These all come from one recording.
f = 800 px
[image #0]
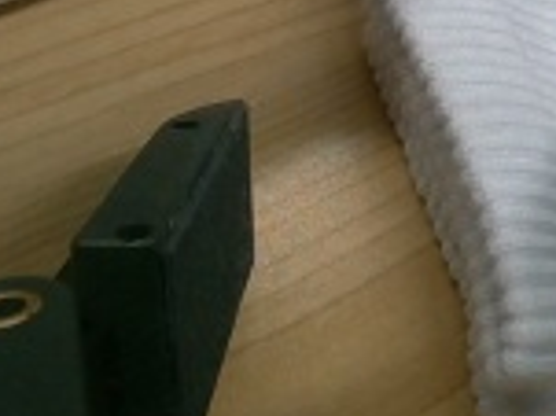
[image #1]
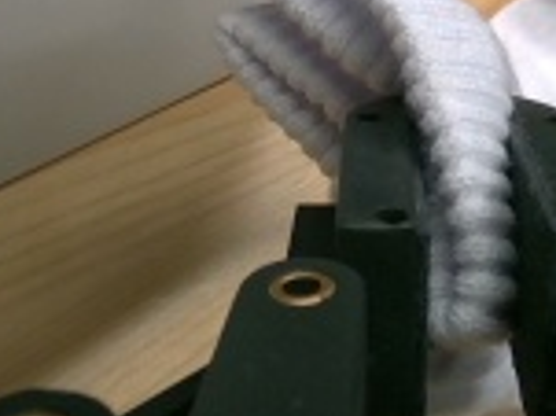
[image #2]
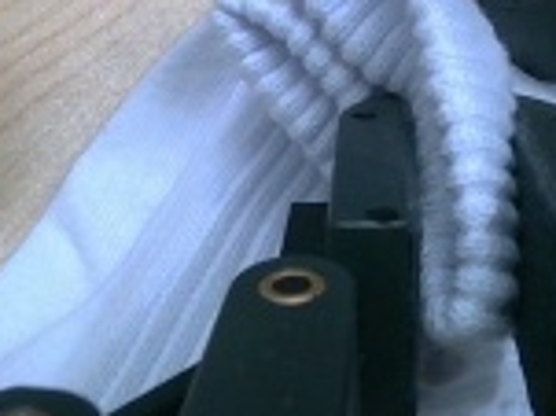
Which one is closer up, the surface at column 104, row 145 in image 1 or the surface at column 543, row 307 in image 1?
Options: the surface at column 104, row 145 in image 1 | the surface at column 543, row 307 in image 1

the surface at column 543, row 307 in image 1

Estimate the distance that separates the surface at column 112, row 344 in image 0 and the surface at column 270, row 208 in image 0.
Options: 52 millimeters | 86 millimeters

86 millimeters

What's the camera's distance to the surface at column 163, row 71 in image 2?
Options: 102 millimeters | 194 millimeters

194 millimeters

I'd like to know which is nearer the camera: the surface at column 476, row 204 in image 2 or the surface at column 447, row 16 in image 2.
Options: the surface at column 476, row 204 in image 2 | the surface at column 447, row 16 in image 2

the surface at column 476, row 204 in image 2

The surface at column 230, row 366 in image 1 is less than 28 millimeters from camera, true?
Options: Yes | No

No

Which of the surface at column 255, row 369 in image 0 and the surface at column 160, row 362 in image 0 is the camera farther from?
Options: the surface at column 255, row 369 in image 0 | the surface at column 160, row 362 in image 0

the surface at column 255, row 369 in image 0

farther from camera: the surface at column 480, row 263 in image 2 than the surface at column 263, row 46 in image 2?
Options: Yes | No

No

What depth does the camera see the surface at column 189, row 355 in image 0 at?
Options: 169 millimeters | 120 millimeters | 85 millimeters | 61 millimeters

85 millimeters

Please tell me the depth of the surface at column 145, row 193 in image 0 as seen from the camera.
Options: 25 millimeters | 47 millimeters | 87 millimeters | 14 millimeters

87 millimeters

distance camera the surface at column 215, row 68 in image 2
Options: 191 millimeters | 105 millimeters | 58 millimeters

191 millimeters

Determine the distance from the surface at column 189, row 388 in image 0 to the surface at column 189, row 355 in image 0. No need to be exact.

3 millimeters

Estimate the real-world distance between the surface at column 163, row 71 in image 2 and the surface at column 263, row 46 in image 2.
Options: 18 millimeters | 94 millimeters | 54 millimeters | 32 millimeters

32 millimeters

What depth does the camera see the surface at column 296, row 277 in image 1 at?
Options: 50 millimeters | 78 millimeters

78 millimeters

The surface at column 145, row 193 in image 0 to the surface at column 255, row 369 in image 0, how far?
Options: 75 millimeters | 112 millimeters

75 millimeters

